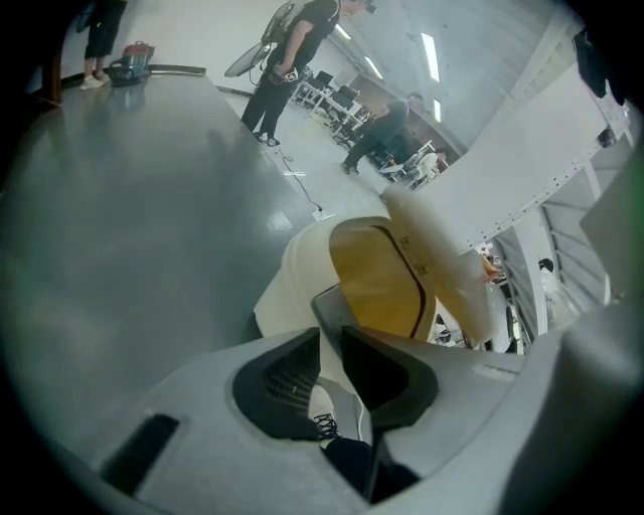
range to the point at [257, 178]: 69.6 centimetres
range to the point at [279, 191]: 74.8 centimetres
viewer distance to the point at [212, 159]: 57.4 centimetres
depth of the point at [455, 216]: 36.7 centimetres
